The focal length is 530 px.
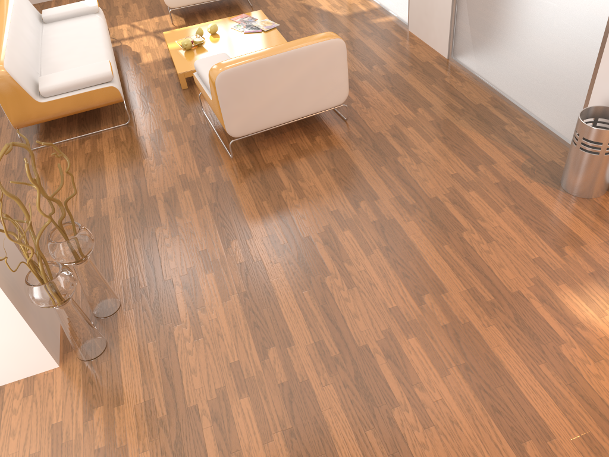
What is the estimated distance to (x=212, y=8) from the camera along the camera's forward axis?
19.4 feet

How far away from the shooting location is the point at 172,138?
12.9 ft

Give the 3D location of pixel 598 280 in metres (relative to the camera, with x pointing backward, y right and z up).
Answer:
(-2.55, 1.42, -0.25)

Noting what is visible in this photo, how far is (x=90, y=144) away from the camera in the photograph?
13.2 feet

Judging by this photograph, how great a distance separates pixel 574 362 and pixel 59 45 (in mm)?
4576

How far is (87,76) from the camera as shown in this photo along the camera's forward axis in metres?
3.91

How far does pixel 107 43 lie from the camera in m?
4.63

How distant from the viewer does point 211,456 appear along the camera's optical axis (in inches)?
83.1

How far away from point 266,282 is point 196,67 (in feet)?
6.29

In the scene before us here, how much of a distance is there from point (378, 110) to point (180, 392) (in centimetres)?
250

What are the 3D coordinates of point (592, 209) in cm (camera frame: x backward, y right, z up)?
(-291, 159, 10)

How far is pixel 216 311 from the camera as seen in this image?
266cm

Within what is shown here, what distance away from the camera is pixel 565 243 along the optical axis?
2.75m

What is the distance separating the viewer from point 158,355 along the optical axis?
250cm

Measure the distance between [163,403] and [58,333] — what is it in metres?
0.74

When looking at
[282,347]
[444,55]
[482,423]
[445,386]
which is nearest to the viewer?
[482,423]

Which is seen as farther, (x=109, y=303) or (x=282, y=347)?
(x=109, y=303)

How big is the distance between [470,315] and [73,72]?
3.34 metres

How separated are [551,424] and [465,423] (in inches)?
12.7

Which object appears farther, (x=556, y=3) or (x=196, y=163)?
(x=196, y=163)

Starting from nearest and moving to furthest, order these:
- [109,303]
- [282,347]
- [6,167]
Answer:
1. [282,347]
2. [109,303]
3. [6,167]

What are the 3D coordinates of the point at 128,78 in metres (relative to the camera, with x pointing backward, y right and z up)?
(-4.80, -1.60, 1.36)

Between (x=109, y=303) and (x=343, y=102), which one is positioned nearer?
(x=109, y=303)
